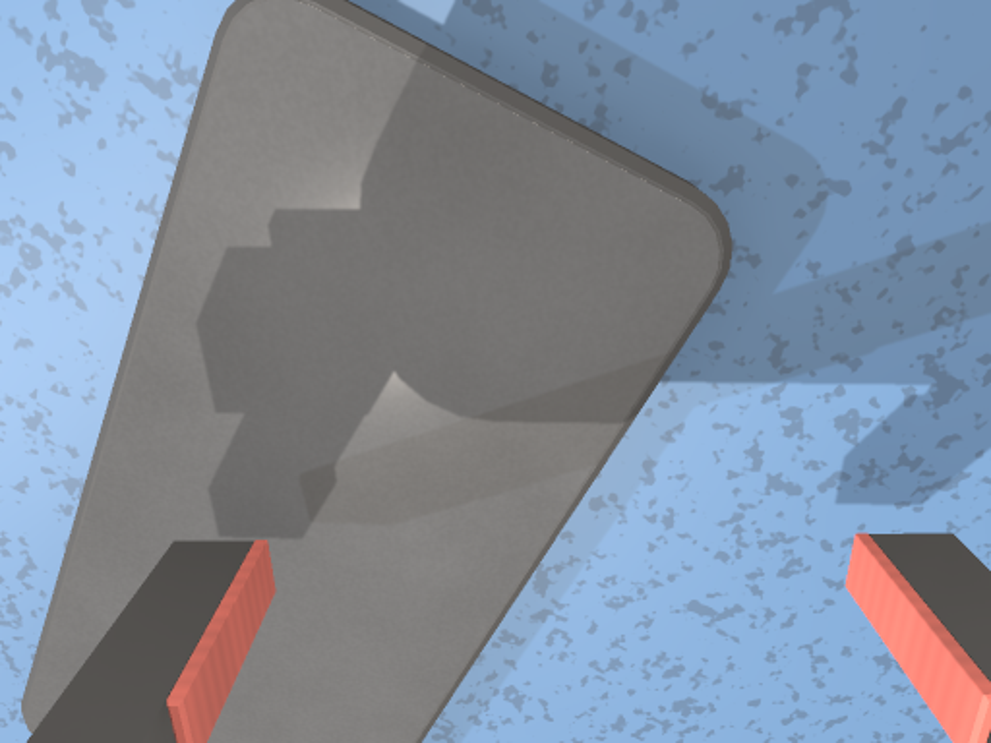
measured fingertip distance to the phone located at [374, 364] = 38 millimetres
end effector approach distance point [786, 507] = 14 millimetres
alignment offset from the gripper's centerline to point [148, 244] = 58 millimetres left, then 42 millimetres up
Euclidean distance to point [240, 124] from fingertips = 71 millimetres
point [786, 507] sideways distance from gripper = 37 millimetres right
point [148, 244] camera depth = 101 millimetres
